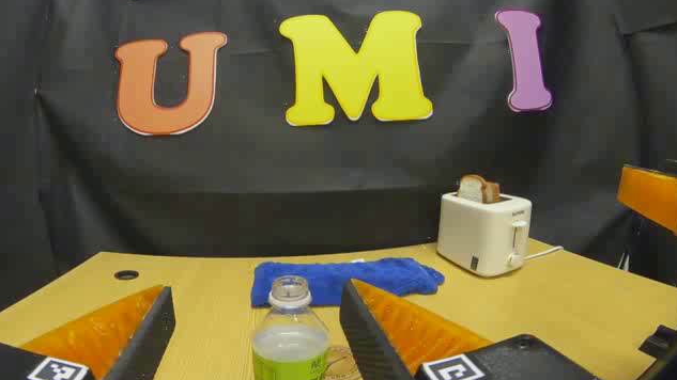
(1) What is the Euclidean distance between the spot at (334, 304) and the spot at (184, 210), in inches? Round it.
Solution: 16 in or so.
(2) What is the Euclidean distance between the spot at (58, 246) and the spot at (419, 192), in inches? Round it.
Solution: 35 in or so.
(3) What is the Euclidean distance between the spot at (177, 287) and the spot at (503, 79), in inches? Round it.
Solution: 34 in or so.
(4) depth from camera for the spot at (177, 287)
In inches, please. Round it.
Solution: 21 in, roughly.
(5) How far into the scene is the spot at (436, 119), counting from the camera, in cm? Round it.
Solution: Estimated at 72 cm.
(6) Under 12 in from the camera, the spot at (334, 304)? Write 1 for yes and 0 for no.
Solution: 0
